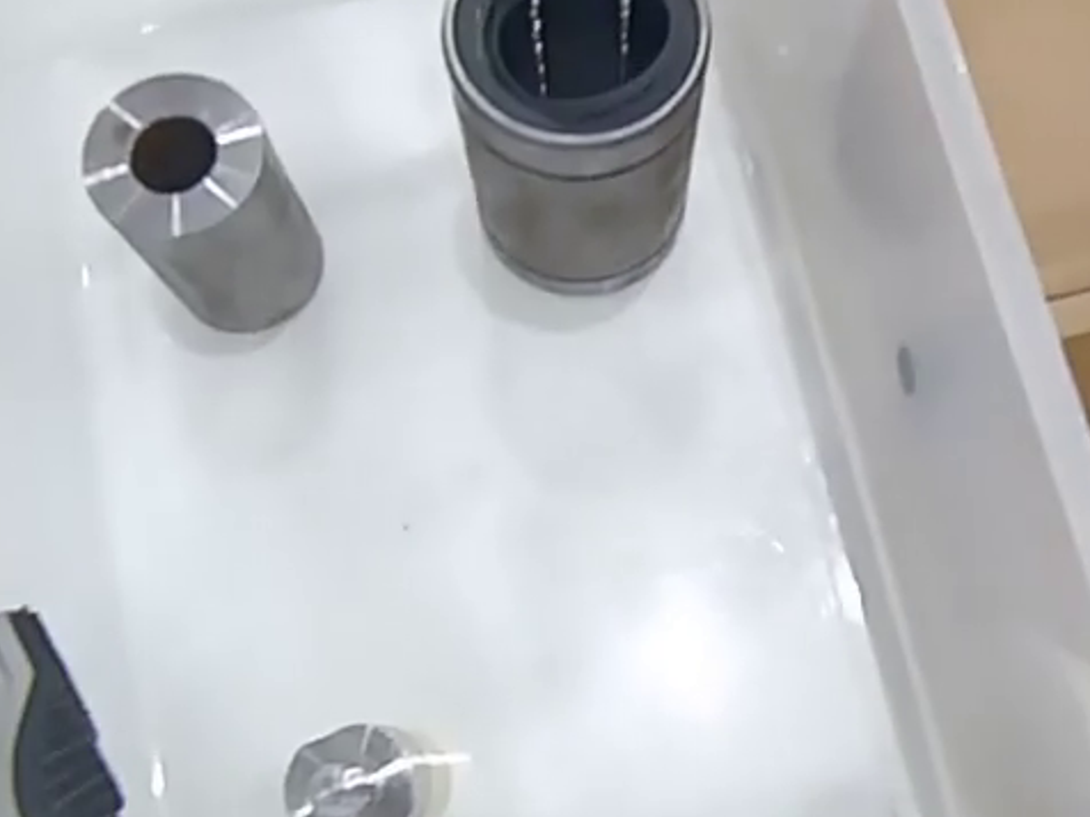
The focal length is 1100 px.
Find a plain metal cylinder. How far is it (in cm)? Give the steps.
Pixel: (182, 170)
Endpoints: (142, 259), (273, 147)
Apparent size = √((273 - 142)² + (259 - 147)²) = 172 px
Actual size ≈ 3.6 cm
Depth = focal length × actual size / apparent size = 1100 × 3.6 / 172 = 23.0 cm
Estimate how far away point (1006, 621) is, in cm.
19.9
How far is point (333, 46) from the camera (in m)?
0.284
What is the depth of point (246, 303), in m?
0.254
